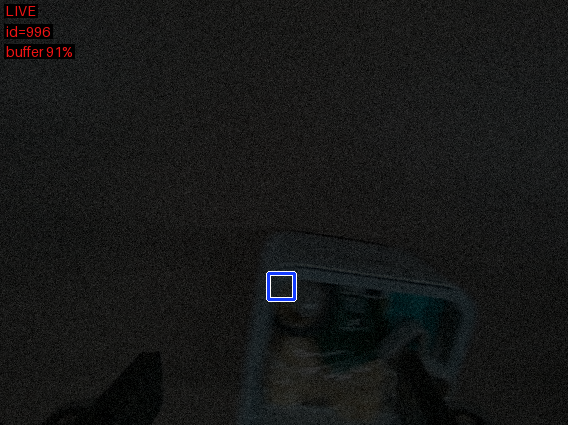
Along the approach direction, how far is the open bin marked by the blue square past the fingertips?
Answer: 9.9 cm
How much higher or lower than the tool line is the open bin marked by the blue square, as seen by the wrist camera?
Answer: Up 1.6 cm
